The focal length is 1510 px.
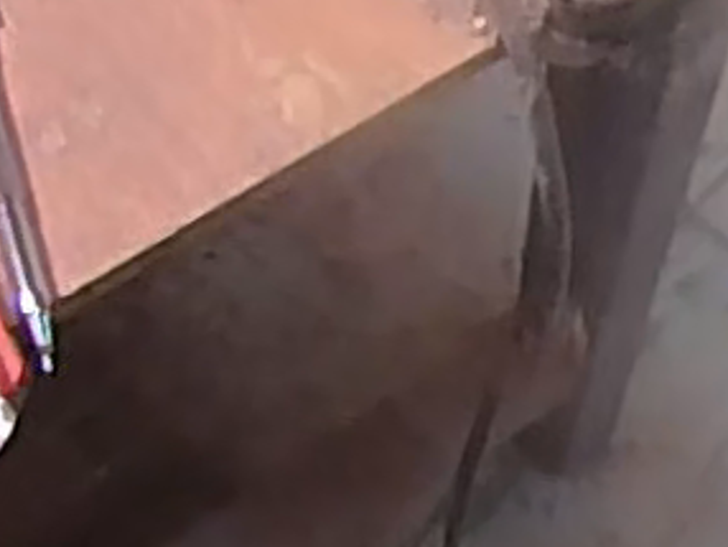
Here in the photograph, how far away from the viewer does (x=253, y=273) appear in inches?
45.95

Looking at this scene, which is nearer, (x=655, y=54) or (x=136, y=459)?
(x=655, y=54)

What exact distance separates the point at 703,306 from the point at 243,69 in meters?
0.793

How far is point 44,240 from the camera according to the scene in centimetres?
37.4

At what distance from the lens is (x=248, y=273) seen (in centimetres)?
116.7

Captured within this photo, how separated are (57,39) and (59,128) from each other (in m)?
0.028

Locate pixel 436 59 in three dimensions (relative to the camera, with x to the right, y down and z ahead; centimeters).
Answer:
(1.9, -5.5, 39.1)

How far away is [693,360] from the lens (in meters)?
1.107

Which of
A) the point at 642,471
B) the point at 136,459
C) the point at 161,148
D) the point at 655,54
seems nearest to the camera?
the point at 161,148

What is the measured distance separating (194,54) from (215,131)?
0.023 m

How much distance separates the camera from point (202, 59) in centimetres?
39.4

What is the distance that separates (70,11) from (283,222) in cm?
75.8

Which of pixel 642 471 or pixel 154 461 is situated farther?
pixel 154 461

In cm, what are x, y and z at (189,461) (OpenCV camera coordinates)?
(-14.2, 15.4, 123.0)

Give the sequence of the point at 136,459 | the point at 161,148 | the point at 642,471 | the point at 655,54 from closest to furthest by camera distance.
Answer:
the point at 161,148 < the point at 655,54 < the point at 642,471 < the point at 136,459

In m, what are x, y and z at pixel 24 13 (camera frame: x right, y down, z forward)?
(-0.091, -0.069, 0.403)

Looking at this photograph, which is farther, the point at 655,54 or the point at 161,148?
the point at 655,54

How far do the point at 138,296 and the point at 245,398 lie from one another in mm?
196

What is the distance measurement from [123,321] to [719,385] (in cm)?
43.2

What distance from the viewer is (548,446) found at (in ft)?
3.431

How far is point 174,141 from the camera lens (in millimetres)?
385

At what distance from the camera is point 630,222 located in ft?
2.417

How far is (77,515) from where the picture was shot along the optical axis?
3.779 ft
